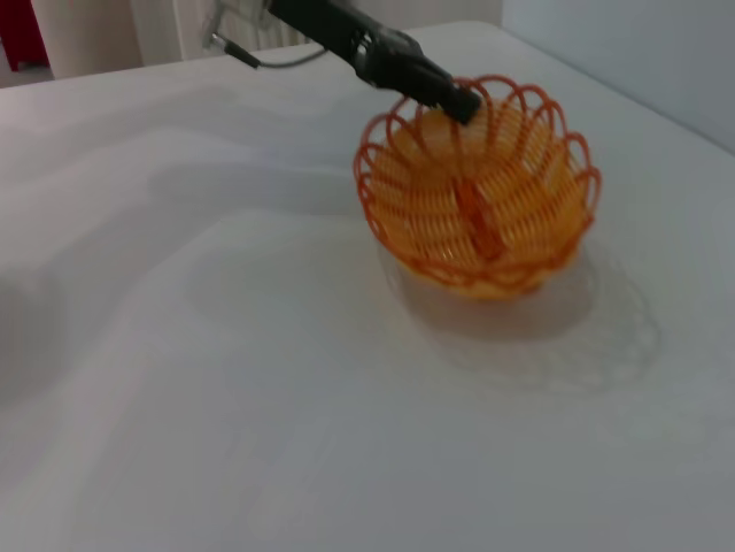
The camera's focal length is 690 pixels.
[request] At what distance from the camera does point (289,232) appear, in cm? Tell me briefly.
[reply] About 45.7 cm from the camera.
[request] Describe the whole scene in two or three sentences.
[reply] An orange and yellow woven basket with a reddish-orange object inside is on or just above a plain white surface. A dark, arm-like device reaches in from the top and meets the basket's rim. Pale upright surfaces and a bit of red show in the background.
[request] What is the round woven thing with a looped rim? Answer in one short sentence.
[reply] It is a basket.
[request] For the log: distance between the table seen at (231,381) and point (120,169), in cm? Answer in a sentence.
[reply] That's roughly 26.8 cm.
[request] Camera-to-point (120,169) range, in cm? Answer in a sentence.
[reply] It's about 54.0 cm away.
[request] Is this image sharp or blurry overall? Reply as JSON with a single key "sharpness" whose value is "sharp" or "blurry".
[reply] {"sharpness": "blurry"}
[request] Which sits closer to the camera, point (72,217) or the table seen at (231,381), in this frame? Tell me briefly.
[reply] the table seen at (231,381)
